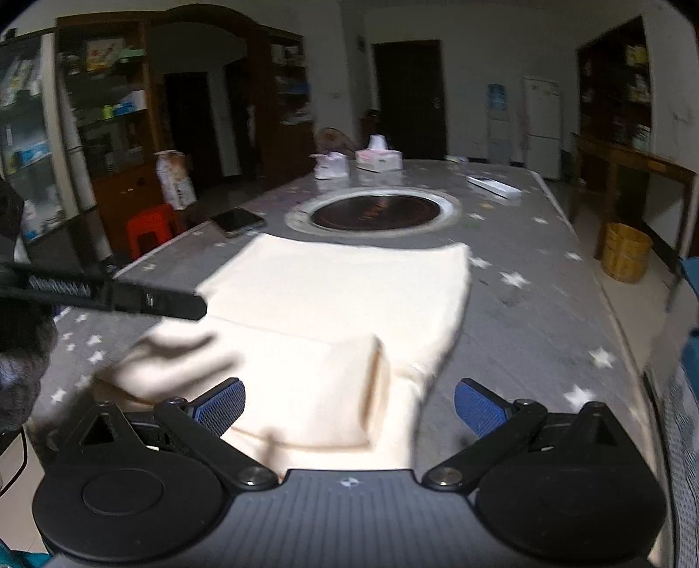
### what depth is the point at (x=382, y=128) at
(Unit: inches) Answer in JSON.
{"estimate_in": 175.2}

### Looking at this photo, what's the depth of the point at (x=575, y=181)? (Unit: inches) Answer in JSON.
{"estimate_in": 82.2}

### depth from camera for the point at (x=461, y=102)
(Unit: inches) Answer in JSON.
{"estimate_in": 152.7}

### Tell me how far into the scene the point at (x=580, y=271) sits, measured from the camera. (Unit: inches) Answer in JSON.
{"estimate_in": 12.6}

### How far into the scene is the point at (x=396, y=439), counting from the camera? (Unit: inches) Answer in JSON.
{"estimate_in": 6.7}

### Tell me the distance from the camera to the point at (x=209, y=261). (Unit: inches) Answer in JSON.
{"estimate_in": 17.4}

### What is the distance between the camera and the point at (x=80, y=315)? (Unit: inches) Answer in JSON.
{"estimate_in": 14.0}

